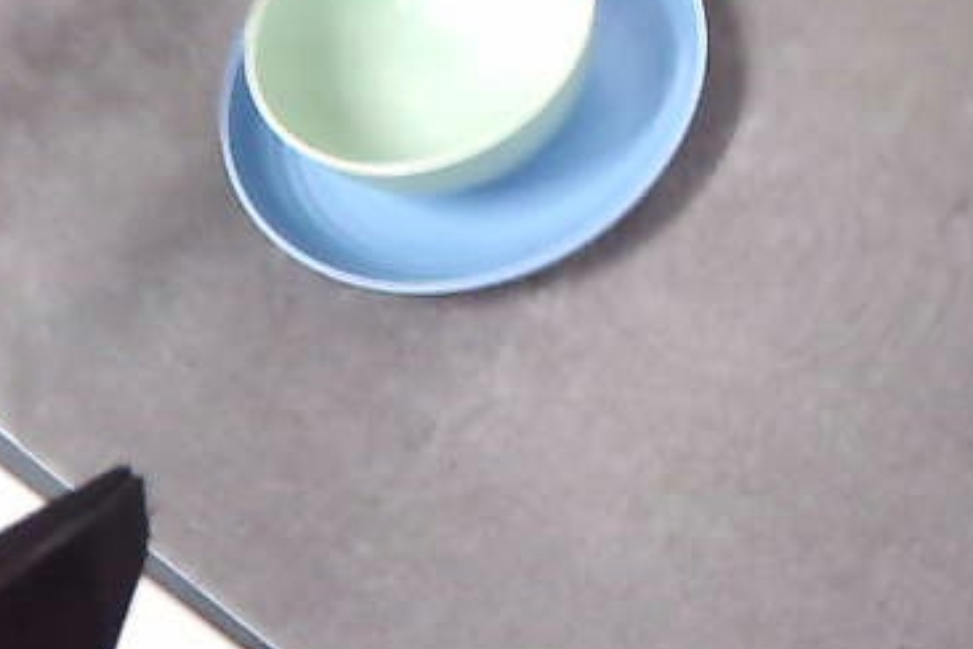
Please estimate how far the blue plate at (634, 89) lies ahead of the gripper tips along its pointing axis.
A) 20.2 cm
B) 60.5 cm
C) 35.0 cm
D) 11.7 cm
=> C) 35.0 cm
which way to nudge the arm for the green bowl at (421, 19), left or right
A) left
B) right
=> A) left
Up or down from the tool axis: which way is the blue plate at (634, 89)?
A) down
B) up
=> A) down
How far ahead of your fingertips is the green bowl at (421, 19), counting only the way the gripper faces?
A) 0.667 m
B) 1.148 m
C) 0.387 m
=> C) 0.387 m
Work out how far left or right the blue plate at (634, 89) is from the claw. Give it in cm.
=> 1.9 cm right
